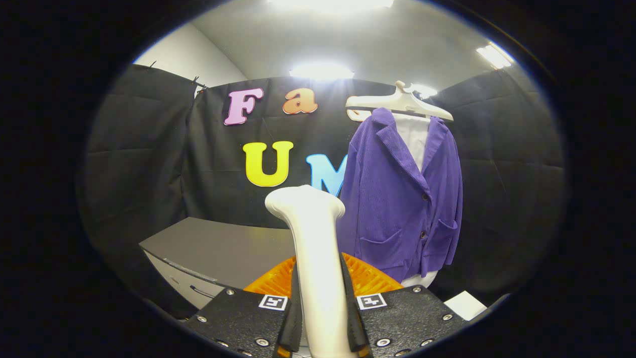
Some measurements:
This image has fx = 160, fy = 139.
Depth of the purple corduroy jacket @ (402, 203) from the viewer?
38.8 cm
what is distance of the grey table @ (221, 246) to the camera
35.3 cm
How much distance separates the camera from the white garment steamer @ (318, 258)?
11.0 cm
